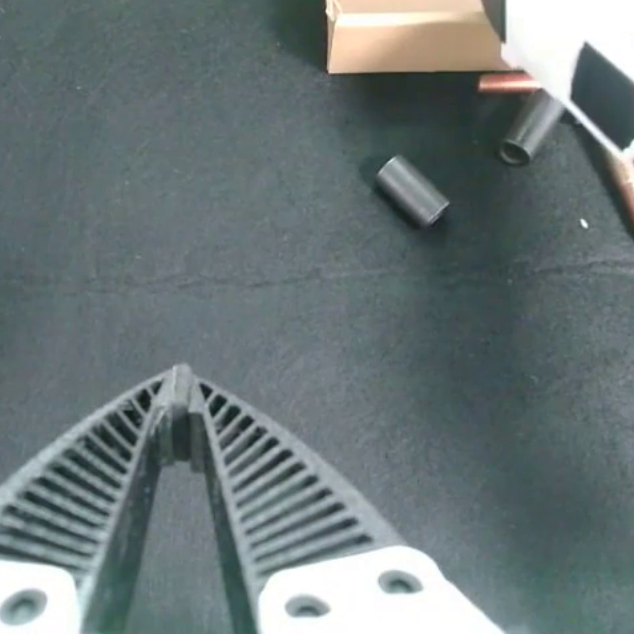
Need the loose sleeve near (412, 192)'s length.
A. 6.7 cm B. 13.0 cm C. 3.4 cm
C
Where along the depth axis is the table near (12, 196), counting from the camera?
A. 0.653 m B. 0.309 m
B
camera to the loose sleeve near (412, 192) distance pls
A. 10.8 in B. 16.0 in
A
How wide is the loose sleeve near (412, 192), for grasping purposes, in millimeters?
17 mm.
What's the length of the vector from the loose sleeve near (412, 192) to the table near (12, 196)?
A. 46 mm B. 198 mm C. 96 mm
B
